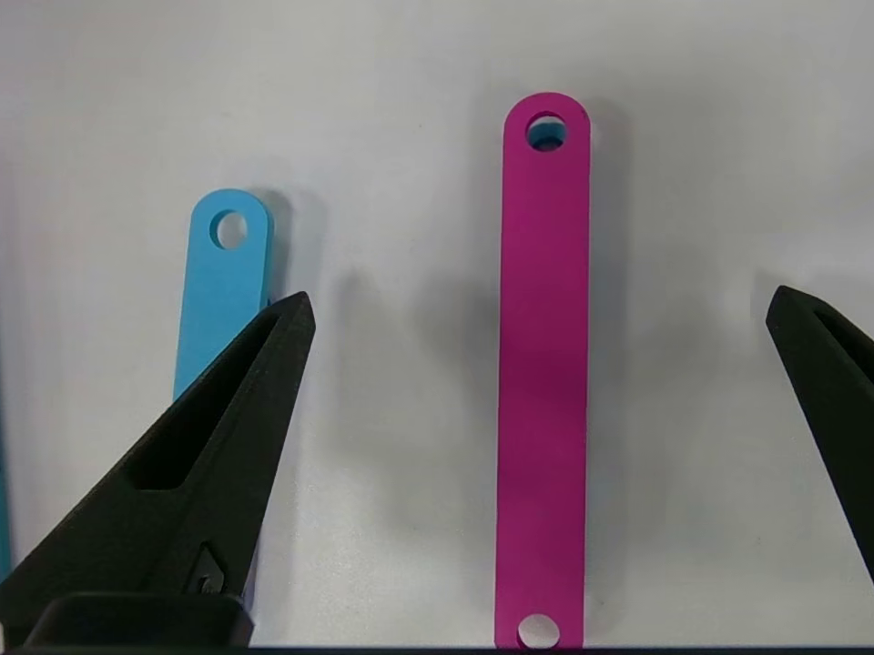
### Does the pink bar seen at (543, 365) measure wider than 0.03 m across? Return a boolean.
False

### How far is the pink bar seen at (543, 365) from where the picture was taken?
It's roughly 13 cm from the lens.

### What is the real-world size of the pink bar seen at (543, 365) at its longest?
Roughly 12 cm.

